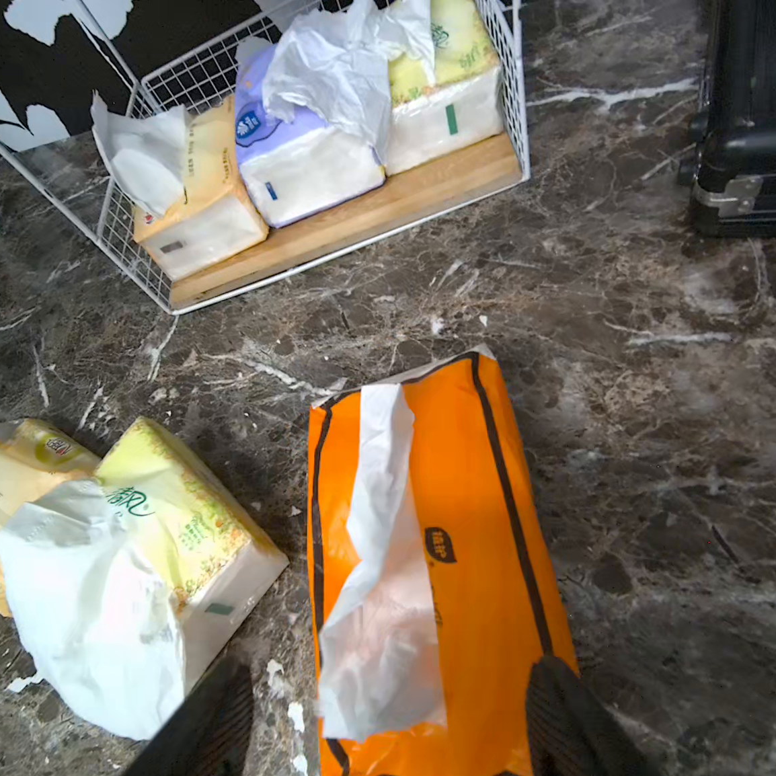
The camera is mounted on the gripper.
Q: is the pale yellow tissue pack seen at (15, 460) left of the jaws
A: yes
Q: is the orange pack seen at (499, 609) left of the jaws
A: no
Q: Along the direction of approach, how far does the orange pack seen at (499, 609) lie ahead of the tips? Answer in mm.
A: about 45 mm
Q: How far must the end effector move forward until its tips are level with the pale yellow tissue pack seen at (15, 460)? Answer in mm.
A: about 188 mm
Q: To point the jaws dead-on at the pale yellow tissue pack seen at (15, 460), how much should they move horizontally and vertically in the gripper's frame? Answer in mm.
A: 244 mm left, 70 mm down
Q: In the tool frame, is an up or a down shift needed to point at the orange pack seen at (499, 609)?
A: down
